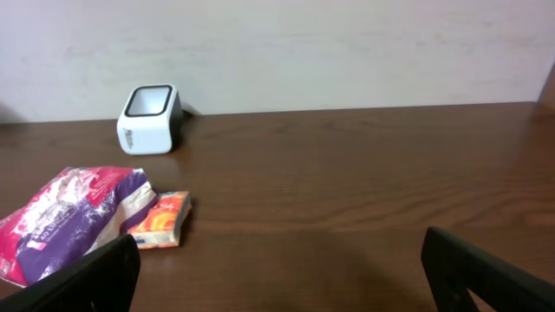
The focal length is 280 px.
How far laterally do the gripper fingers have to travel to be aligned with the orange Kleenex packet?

12.2 cm to the left.

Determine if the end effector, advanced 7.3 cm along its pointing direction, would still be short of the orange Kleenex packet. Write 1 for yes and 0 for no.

1

